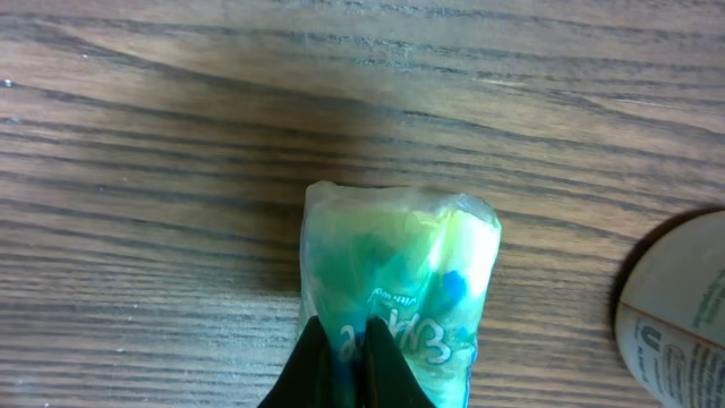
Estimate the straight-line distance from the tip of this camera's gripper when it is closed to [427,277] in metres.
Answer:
0.024

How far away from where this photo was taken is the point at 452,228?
9.6 centimetres

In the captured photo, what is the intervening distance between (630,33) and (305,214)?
0.101 m

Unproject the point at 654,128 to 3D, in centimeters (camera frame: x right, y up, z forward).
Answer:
(8.6, 2.1, 10.6)

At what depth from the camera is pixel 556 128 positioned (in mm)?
103

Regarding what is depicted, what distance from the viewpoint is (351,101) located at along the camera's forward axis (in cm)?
9.6

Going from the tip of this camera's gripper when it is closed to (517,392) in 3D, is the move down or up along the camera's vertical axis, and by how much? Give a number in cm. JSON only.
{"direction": "down", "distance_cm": 2.9}

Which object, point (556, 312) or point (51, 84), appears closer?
point (51, 84)

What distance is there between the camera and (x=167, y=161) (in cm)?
9.5

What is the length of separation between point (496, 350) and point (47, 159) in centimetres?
13.9

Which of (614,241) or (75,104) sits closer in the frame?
(75,104)

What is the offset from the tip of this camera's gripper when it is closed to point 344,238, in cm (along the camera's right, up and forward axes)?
(-0.3, 2.6, -0.5)

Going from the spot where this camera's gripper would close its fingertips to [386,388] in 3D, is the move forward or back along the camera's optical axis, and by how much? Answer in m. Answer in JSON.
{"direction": "back", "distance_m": 0.033}

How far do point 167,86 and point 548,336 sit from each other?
0.134m

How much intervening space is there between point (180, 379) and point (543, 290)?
0.114 meters

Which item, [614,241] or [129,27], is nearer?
[129,27]

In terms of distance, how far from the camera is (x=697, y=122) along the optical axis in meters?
0.107

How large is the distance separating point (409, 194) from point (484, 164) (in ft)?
0.078

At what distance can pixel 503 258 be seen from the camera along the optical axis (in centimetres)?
11.1

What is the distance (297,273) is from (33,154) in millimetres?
74

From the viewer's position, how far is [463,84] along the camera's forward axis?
9.8 cm

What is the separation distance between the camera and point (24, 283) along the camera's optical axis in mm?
99

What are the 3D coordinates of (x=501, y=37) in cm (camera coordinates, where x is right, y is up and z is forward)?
(3.8, 4.3, 9.6)

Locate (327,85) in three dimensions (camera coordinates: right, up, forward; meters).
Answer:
(-0.008, 0.030, 0.095)

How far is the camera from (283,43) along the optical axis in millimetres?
91
